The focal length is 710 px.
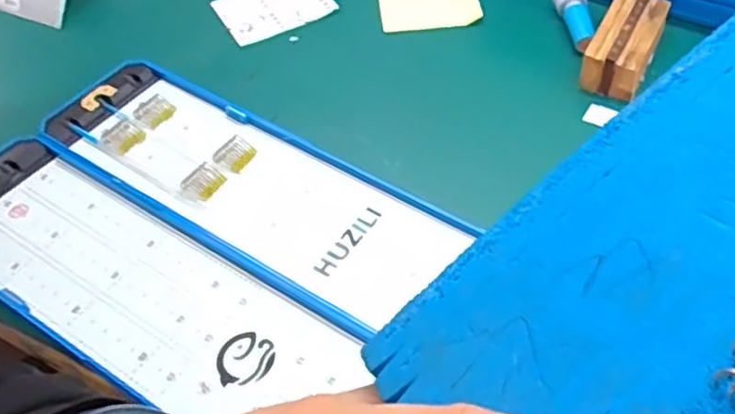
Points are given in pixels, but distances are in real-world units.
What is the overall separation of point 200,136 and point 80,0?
19.5 centimetres

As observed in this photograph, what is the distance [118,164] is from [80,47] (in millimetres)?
160

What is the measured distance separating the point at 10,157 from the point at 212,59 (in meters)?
0.149

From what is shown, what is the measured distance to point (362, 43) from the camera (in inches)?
20.93

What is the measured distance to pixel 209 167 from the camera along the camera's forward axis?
451 mm

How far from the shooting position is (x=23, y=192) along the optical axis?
0.458 metres

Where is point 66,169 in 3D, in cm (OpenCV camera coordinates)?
(-18.6, -2.5, 46.5)

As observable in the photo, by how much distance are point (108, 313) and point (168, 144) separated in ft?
0.396

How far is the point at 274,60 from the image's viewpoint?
1.735ft

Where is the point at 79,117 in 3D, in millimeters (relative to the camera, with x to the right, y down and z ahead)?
(-189, -62, 491)

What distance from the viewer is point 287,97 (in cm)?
50.7

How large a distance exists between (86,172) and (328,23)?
210 mm

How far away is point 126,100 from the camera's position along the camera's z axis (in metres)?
0.502

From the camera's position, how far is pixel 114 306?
403mm

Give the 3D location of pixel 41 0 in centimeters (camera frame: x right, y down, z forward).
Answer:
(-25.6, -16.7, 58.1)

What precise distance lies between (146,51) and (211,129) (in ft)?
0.413

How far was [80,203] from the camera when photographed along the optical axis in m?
0.445

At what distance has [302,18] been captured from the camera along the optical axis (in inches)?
22.01
